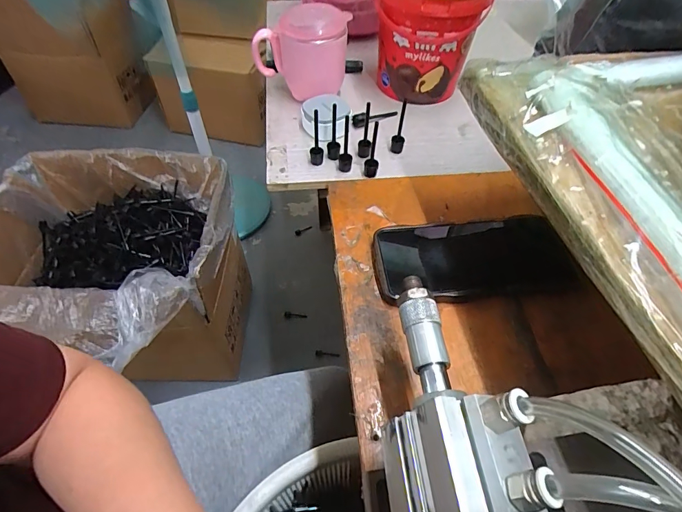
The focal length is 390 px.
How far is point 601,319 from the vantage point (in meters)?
0.310

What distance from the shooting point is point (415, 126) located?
0.487 metres

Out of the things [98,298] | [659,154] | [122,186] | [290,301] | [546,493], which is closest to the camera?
[546,493]

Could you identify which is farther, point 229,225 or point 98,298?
point 229,225

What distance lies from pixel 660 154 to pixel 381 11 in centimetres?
38.5

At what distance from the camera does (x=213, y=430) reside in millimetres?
402

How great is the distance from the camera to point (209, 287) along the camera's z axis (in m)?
0.692

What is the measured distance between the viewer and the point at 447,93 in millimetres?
513

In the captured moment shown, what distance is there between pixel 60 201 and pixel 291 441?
0.853m

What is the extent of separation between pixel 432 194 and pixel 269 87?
0.841 ft

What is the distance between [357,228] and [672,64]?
0.260 m

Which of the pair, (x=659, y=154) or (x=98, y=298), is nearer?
(x=659, y=154)

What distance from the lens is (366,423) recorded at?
267 millimetres

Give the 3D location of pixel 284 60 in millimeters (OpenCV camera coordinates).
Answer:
(-73, -250, 501)

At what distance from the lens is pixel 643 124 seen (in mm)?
240

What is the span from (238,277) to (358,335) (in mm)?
737

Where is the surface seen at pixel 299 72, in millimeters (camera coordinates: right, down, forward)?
(-57, -250, 533)

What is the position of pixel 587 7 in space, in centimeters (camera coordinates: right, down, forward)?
(23.0, -23.2, 36.6)

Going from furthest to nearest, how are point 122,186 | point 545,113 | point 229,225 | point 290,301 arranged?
point 290,301
point 122,186
point 229,225
point 545,113

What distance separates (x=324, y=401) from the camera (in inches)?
18.69

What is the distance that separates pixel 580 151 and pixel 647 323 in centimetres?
10.4

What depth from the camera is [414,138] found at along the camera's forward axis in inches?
18.52

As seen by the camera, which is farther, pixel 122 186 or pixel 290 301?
pixel 290 301
